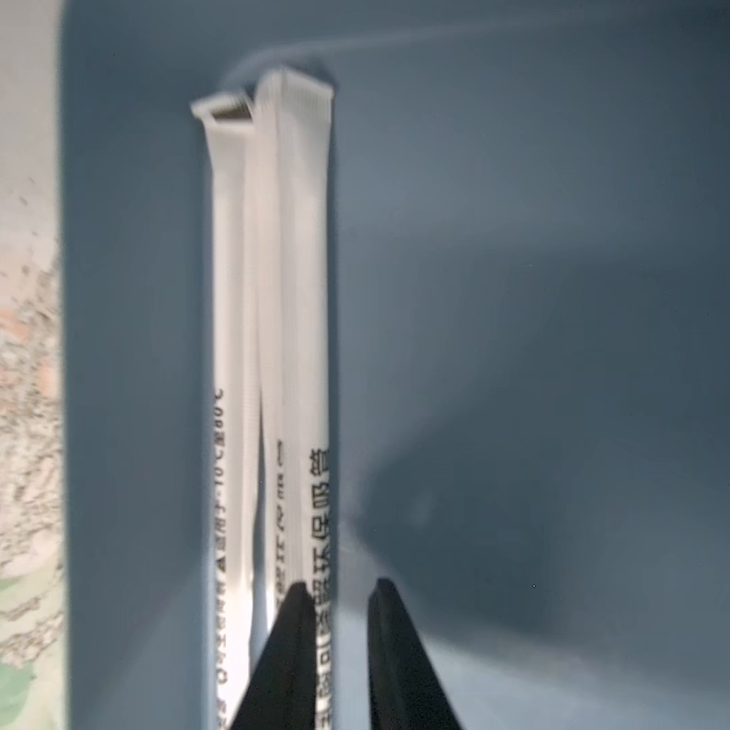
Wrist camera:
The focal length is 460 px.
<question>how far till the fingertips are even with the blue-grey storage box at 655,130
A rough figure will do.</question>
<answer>4 cm</answer>
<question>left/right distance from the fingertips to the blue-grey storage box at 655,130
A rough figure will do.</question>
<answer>right 7 cm</answer>
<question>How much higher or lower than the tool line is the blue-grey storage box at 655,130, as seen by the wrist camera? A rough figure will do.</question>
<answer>up 8 cm</answer>
